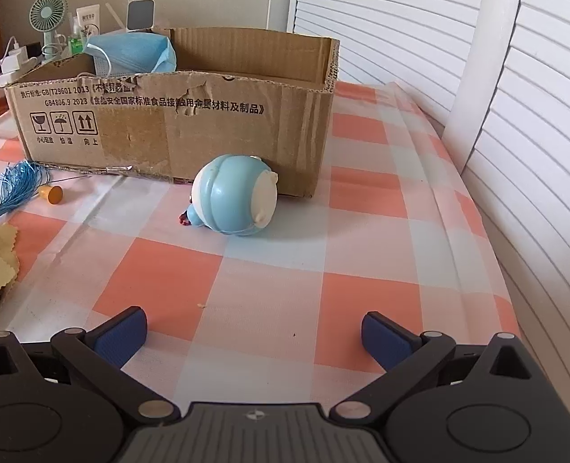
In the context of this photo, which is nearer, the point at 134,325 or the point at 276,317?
the point at 134,325

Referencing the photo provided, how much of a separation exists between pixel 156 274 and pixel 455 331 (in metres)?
0.164

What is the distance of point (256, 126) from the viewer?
186 millimetres

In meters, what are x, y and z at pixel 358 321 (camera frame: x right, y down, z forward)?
(0.037, 0.044, 0.159)

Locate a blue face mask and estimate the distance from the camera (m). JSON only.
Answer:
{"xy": [132, 54], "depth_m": 0.293}

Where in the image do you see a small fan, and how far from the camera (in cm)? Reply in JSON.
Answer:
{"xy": [47, 18], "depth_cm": 52.9}

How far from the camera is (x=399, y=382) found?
0.067m

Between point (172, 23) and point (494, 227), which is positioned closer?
point (494, 227)

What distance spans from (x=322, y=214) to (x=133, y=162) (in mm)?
136

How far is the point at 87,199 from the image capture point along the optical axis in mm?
205

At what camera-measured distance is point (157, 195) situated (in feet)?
0.709

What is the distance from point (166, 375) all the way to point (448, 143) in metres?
0.374

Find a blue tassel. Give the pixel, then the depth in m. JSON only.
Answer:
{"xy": [16, 188], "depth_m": 0.203}

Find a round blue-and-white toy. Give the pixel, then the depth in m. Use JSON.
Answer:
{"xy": [235, 201], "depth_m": 0.169}

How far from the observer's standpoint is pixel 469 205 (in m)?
0.249

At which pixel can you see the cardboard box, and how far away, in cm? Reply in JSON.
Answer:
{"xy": [177, 125], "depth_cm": 19.1}

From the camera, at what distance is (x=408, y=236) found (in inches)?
8.21

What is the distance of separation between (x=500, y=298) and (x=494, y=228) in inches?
6.45

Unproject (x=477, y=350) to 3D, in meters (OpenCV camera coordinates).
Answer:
(0.058, 0.034, 0.082)

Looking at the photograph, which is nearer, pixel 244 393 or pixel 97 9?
pixel 244 393

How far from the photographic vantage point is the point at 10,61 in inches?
20.76

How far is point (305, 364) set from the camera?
5.50 inches
